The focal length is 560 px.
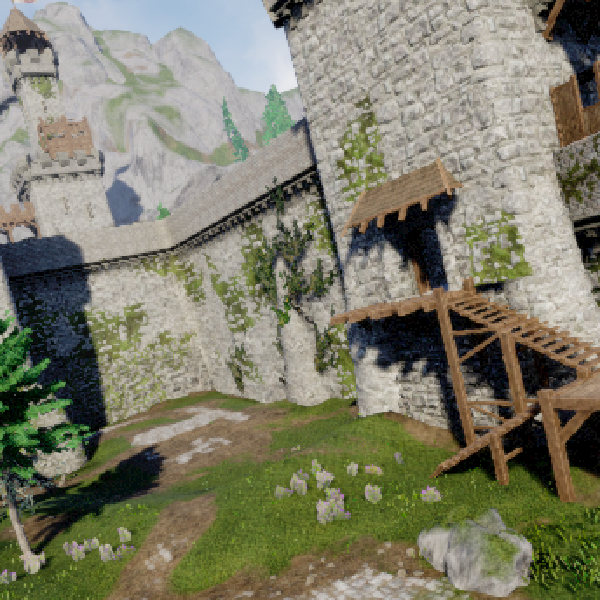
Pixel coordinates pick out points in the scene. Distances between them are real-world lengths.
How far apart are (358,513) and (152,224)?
36399 mm

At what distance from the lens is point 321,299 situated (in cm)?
3437

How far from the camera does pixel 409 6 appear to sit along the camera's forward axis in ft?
71.7

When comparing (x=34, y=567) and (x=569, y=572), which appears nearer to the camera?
(x=569, y=572)

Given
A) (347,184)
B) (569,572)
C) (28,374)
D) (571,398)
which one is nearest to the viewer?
(569,572)

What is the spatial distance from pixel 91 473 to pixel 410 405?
1918 centimetres

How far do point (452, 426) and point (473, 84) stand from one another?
1303 cm

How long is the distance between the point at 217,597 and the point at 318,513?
4287 millimetres

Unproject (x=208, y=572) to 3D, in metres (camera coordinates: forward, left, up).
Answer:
(16.36, 2.85, -8.49)

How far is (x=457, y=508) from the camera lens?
15.3 metres

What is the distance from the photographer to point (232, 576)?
52.9ft

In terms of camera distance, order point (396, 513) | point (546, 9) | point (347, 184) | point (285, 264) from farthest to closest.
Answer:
point (285, 264), point (347, 184), point (546, 9), point (396, 513)

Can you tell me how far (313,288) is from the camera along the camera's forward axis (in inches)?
1347

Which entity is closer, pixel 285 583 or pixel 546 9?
pixel 285 583

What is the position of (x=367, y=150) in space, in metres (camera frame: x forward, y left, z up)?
(24.87, -2.77, 6.22)

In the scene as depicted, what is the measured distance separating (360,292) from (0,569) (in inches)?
740

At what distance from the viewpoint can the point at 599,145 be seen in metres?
19.3

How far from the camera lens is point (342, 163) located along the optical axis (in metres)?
26.2

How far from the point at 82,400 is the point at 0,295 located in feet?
40.0

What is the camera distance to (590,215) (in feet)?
65.8

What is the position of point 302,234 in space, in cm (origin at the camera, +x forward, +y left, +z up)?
(3459, -4, 380)

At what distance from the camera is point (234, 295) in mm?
42946
